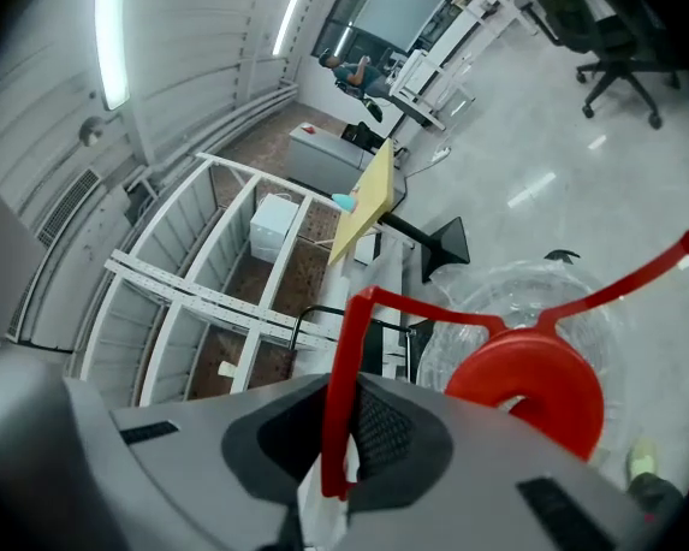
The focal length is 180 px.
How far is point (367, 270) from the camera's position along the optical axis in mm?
1999

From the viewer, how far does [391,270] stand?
1510 mm

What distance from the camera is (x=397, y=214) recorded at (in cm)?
221.7

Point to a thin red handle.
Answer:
(342, 374)

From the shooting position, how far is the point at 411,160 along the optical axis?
7.797ft

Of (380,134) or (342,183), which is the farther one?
(380,134)

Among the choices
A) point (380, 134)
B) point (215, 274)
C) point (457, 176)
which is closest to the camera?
point (215, 274)

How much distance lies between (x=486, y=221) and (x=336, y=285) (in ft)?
3.606

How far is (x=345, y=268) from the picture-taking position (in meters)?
1.230

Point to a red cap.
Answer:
(533, 391)

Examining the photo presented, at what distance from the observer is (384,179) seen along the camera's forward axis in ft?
2.408

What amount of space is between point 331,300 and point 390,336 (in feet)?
1.570

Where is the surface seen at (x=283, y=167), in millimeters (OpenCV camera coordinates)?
(-869, -1550, 2311)

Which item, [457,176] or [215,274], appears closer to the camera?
[215,274]

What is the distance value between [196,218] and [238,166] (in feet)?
1.931

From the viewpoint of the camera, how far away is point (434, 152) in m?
1.845

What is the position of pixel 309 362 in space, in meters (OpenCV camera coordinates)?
(-0.232, 0.580, 1.110)

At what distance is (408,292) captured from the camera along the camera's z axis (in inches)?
58.24

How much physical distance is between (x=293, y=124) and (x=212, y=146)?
1928mm
